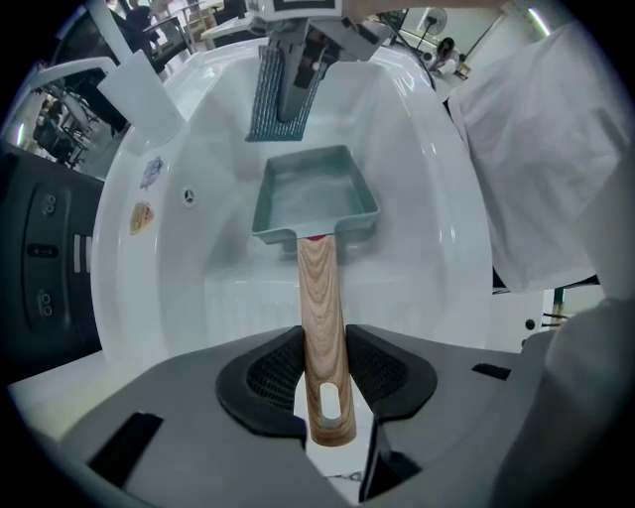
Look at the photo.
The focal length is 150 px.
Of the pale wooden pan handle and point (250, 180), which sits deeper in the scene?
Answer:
Point (250, 180)
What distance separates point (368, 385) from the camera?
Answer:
Approximately 7.0 cm
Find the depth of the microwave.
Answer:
There isn't a microwave in this view.
